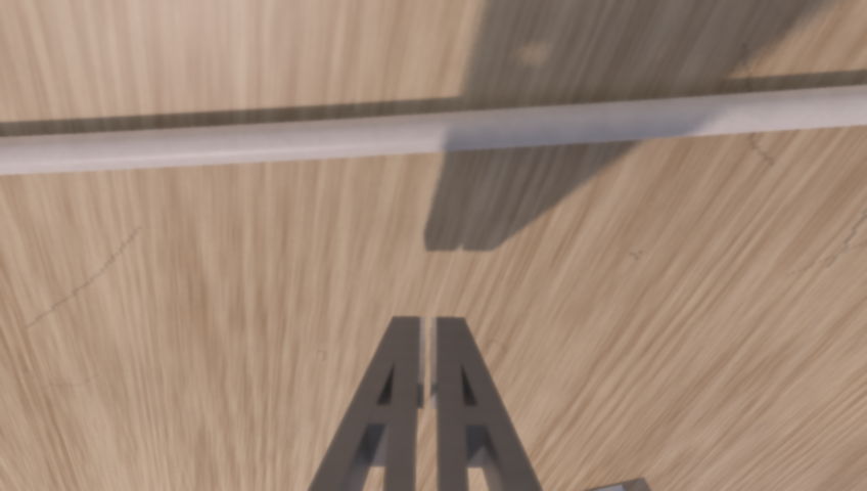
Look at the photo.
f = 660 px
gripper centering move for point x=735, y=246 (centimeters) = right 4.7, up 0.7
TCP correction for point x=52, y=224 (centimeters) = left 5.5, up 1.2
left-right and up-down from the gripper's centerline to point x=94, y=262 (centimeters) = left 5.2, up 0.4
